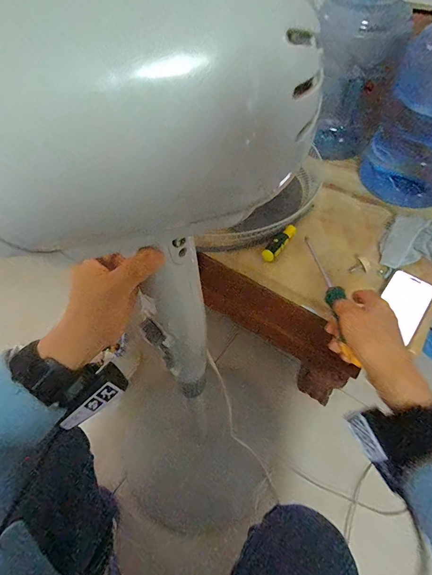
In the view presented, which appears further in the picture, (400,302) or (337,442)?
(337,442)

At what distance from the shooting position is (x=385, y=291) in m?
0.546

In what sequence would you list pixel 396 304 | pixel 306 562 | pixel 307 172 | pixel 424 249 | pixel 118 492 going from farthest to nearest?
pixel 118 492
pixel 307 172
pixel 424 249
pixel 396 304
pixel 306 562

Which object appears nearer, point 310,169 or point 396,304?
point 396,304

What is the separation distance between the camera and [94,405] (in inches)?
11.91

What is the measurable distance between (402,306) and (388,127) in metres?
0.411

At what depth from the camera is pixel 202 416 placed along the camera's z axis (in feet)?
2.910

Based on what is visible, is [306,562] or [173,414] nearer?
[306,562]

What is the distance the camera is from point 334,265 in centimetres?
59.4

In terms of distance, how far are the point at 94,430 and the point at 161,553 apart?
1.066ft

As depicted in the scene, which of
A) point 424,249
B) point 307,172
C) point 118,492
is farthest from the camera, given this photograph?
point 118,492

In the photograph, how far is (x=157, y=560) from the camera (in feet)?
2.423

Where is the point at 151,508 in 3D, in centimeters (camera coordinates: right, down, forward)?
(-15.9, 54.8, 79.5)

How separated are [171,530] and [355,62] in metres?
1.139

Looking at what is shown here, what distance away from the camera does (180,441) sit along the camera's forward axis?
866 mm

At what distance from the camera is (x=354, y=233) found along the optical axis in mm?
647

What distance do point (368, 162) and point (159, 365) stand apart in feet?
2.432

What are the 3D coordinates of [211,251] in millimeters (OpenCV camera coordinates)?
(-10, -69, 621)

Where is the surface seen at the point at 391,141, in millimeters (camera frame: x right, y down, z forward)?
(376, -314, 689)

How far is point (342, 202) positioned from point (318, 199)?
5.2cm

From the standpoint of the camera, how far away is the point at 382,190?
721 millimetres

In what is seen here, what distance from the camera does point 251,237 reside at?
59.5cm
